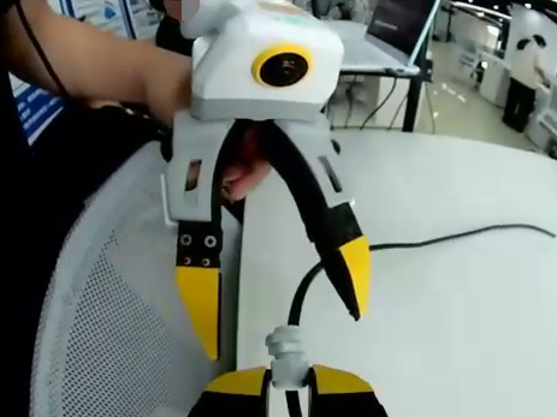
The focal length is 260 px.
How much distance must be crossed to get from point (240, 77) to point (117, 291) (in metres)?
0.20

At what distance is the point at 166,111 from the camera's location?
0.16 metres

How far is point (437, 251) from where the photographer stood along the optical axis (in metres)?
0.29

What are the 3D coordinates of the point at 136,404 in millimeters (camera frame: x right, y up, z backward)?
(-127, -165, -146)

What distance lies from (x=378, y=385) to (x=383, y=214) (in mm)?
229

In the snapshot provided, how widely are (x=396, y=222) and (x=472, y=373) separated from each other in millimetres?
227

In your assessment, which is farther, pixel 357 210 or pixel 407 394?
pixel 357 210

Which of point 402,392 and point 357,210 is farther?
point 357,210

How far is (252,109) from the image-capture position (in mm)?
130

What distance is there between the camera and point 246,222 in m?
0.35

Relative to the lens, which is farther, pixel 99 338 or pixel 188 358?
pixel 188 358

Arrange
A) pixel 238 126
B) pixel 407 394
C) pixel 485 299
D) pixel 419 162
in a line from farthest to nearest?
pixel 419 162
pixel 485 299
pixel 407 394
pixel 238 126

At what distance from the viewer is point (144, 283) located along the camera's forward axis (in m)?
0.21

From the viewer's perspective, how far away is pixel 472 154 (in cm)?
44.6

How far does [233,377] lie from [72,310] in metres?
0.17

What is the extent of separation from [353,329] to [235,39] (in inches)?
10.47

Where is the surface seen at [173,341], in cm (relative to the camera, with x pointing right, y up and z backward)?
(-10.6, -13.0, -21.3)

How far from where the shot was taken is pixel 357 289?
13.7 cm

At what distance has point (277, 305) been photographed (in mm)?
266

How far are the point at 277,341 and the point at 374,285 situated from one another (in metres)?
0.20

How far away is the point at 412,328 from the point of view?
0.749 feet

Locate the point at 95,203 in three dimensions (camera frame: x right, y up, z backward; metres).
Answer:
(-0.169, 0.011, -0.193)

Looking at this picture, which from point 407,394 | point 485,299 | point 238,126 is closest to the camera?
point 238,126
